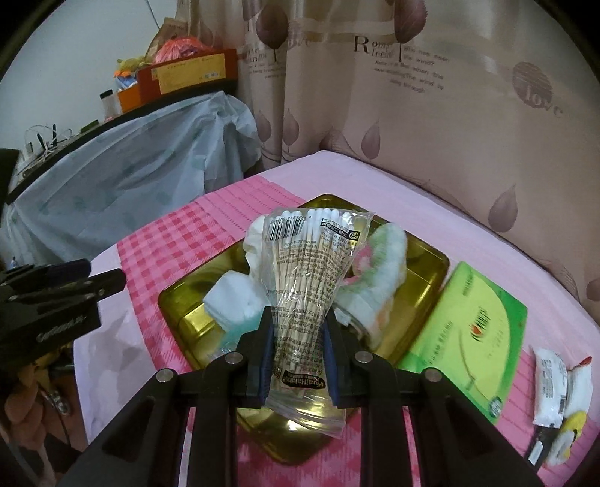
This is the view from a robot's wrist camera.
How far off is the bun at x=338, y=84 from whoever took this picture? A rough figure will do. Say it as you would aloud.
Not in the image.

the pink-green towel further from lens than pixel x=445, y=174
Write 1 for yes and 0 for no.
0

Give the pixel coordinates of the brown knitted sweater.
Not in frame.

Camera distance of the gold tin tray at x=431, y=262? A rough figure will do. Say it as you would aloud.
Twenty-two centimetres.

